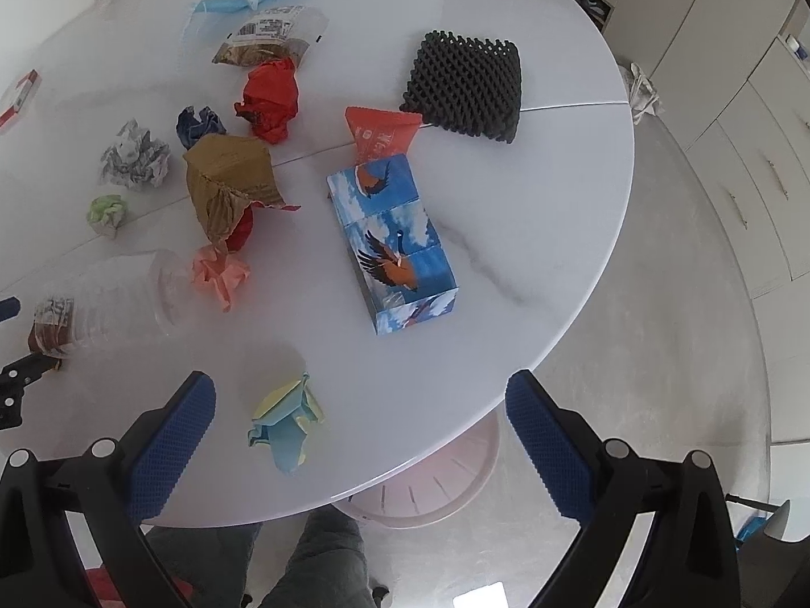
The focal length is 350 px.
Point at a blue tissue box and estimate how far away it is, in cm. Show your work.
Location: (389, 243)
Edge pixels: (366, 162), (421, 322)
Span in pixels = sqrt((421 - 366)^2 + (322 - 162)^2) = 169 px
Actual span: about 10.0 cm
Depth = focal length * actual span / span in pixels = 350 * 10.0 / 169 = 20.7 cm
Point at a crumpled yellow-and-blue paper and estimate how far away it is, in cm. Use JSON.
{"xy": [287, 420], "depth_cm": 17.8}
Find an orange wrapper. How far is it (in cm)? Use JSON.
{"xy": [381, 135], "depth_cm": 22.9}
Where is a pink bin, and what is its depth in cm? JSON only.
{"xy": [435, 482], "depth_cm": 44.8}
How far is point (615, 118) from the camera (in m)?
0.266
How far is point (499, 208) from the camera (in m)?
0.238
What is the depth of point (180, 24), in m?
0.361
